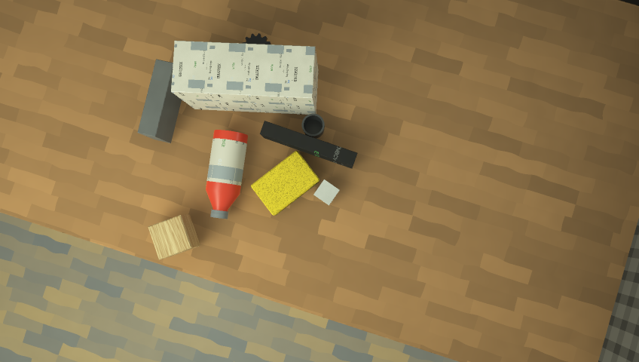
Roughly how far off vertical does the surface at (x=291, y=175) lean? approx. 90 deg
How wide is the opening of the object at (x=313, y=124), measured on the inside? approx. 3.3 cm
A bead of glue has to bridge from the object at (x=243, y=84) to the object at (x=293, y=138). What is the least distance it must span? approx. 2.3 cm
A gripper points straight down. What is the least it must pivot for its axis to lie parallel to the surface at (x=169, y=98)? approx. 1 deg
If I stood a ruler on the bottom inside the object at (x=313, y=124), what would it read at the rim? approx. 3.7 cm
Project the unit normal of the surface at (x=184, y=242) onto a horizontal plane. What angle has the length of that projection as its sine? approx. 1 deg
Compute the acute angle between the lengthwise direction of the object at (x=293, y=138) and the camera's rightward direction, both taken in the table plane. approx. 19 deg
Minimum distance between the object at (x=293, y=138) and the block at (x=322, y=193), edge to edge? approx. 3.6 cm
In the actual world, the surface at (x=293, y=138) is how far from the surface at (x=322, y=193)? approx. 10.7 cm
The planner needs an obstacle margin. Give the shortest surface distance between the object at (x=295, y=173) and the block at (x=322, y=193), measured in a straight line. approx. 0.6 cm
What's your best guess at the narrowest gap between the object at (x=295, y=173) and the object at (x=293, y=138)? approx. 0.4 cm
